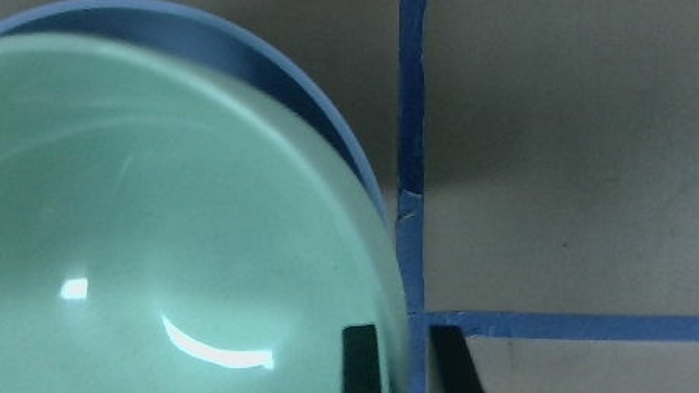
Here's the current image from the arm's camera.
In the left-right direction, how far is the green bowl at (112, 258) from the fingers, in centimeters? From here, 8.8 cm left.
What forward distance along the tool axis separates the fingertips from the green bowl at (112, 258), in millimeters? Roughly 72 mm.
